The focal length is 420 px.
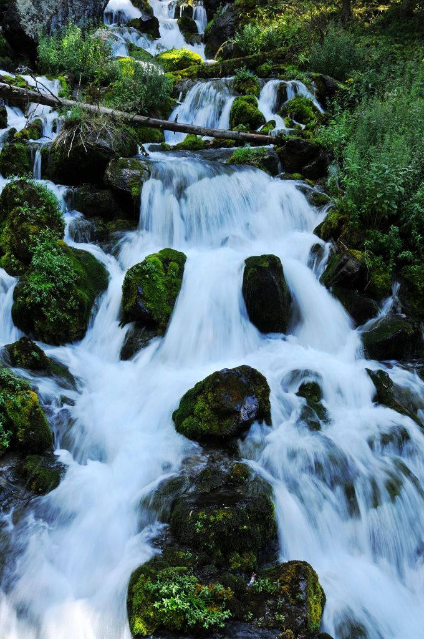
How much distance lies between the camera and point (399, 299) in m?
7.18

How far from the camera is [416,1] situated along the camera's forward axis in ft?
55.3

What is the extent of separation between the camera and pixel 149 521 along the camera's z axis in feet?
13.0

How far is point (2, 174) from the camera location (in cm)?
979

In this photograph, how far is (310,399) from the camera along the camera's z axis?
5699 mm

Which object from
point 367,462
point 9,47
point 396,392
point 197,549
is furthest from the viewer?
point 9,47

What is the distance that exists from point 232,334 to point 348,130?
6170 millimetres

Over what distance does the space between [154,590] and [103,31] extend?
66.6ft

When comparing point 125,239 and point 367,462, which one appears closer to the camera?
point 367,462

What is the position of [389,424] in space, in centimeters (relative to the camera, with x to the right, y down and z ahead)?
(220, 129, 525)

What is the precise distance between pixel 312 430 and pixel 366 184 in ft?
14.9

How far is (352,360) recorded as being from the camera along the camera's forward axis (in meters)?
6.55

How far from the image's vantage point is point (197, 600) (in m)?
2.98

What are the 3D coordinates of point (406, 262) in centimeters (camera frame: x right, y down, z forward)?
(341, -100, 745)

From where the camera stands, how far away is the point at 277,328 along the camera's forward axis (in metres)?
6.96

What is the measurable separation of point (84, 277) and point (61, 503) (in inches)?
163

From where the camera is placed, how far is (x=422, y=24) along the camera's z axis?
16.2m

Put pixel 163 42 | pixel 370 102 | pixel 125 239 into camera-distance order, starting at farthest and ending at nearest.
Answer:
pixel 163 42 > pixel 370 102 > pixel 125 239

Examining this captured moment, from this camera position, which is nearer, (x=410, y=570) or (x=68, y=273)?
(x=410, y=570)

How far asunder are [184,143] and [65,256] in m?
6.20

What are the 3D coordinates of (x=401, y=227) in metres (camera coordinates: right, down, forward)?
(3.31, -1.60, 7.40)

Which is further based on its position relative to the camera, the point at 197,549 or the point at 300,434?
the point at 300,434

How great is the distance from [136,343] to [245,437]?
2581mm
